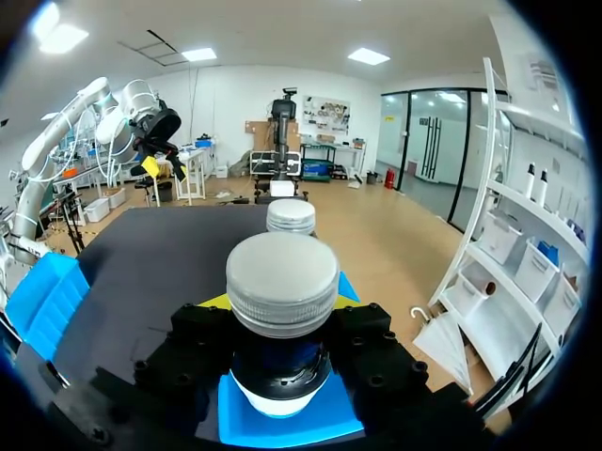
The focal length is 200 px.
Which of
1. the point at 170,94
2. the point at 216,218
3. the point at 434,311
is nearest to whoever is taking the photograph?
the point at 216,218

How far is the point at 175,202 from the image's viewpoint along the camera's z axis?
2.558m

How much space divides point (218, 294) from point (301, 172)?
148.53 inches

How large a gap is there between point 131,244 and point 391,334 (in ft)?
1.875

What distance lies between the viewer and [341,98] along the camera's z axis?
3.842m

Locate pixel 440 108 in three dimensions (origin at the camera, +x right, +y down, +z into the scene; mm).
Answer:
(2649, -1964, 2319)

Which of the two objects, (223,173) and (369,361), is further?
(223,173)

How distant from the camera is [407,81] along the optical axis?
2866mm

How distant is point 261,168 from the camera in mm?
3535

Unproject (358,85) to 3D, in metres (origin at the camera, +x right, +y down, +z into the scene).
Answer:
(1.631, -3.205, 3.716)

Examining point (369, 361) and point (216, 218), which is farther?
point (216, 218)

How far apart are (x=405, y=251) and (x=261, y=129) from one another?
3441 mm

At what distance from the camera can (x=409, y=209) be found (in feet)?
9.598

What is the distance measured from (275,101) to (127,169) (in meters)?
3.693

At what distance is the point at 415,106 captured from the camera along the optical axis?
292.9cm

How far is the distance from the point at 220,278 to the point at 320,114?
4.465m

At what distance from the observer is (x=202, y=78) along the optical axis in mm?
3202

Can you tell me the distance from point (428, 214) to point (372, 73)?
320.8 centimetres

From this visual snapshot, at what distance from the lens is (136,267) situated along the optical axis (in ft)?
1.102

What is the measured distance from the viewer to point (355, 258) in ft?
5.756

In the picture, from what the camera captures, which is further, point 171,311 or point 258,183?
point 258,183

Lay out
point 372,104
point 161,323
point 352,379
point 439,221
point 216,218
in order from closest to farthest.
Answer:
point 352,379
point 161,323
point 216,218
point 439,221
point 372,104

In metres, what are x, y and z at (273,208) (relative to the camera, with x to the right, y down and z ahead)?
(-0.013, -0.010, 0.160)
